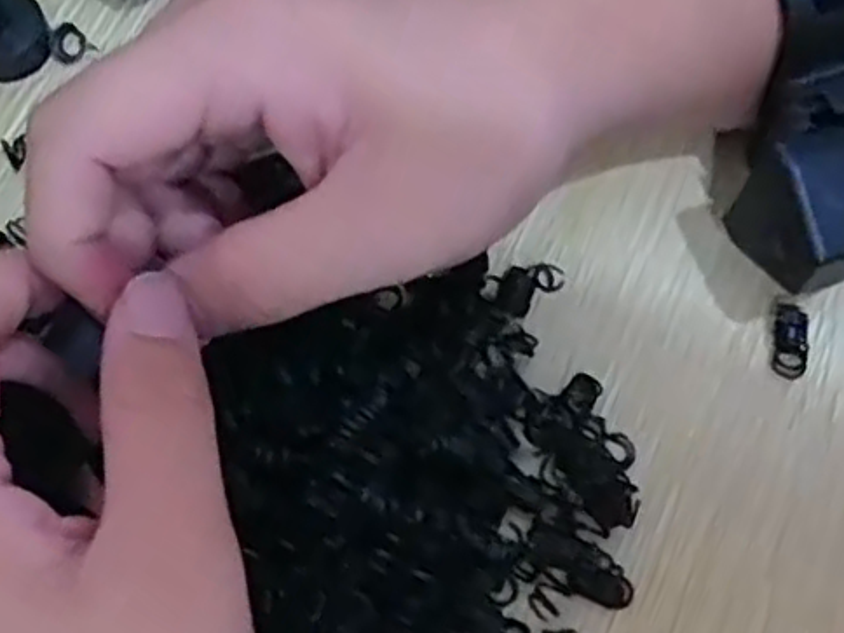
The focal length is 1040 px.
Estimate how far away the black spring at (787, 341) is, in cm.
26.3
